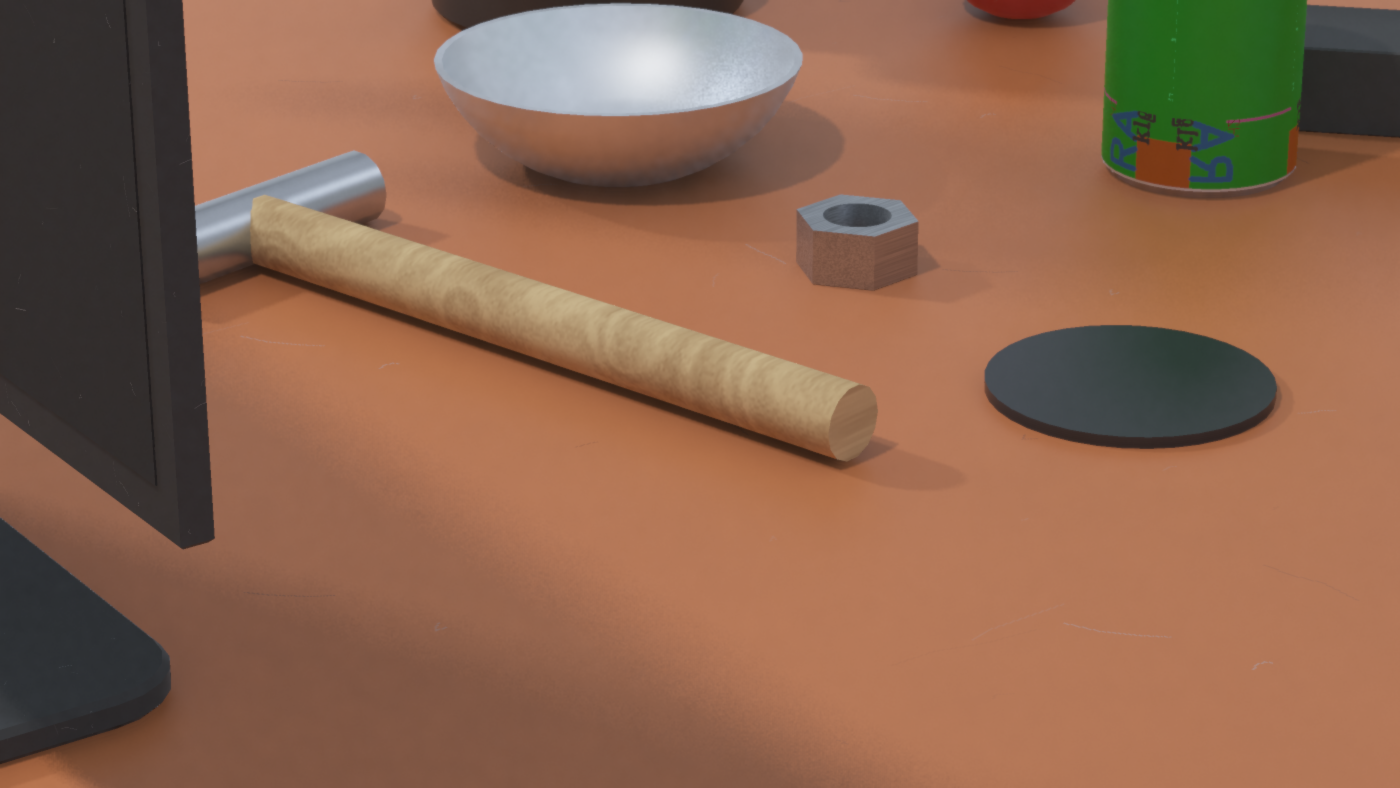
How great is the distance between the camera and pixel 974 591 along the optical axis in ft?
3.44

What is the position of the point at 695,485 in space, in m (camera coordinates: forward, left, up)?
(1.116, 0.001, -0.028)

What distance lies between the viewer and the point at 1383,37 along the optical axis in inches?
56.02

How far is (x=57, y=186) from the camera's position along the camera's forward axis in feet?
2.50

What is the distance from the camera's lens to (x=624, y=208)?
4.414 feet

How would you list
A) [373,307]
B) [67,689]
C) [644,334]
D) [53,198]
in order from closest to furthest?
[53,198], [67,689], [644,334], [373,307]

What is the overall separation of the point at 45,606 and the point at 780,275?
0.35 metres

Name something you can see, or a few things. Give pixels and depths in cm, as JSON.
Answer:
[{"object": "bowl", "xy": [618, 79], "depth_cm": 143.8}, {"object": "hammer", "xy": [519, 309], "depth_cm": 119.7}]

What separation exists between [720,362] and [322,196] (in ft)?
0.71

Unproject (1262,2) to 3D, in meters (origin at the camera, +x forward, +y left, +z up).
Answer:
(1.324, -0.206, 0.143)

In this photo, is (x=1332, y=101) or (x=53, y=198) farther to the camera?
(x=1332, y=101)

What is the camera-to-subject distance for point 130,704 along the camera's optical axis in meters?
0.97

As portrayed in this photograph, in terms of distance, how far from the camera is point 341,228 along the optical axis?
1254 millimetres

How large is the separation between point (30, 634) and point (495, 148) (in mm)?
451

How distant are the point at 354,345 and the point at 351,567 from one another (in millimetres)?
173

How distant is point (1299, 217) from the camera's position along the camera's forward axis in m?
1.33

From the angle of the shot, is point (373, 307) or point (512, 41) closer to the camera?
point (373, 307)

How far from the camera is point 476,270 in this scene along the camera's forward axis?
1216 mm
